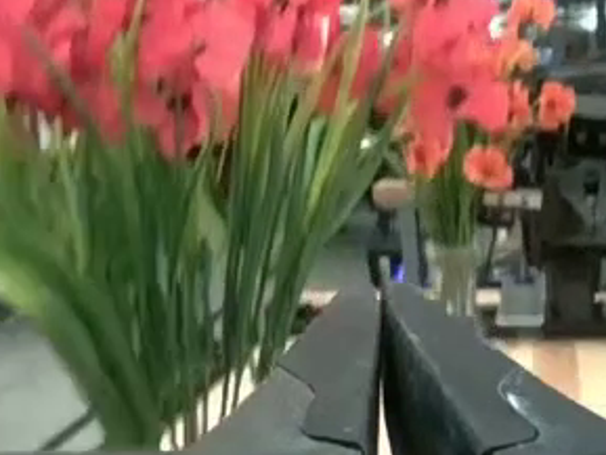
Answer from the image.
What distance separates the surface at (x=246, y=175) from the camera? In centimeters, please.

24.9

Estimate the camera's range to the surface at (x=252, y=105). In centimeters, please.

24.8

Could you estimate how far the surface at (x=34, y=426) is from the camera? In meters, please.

2.822

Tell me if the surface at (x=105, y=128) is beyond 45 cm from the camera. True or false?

False.

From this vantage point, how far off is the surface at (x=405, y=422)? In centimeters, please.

8.6

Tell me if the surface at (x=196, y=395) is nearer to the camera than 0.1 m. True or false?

False.

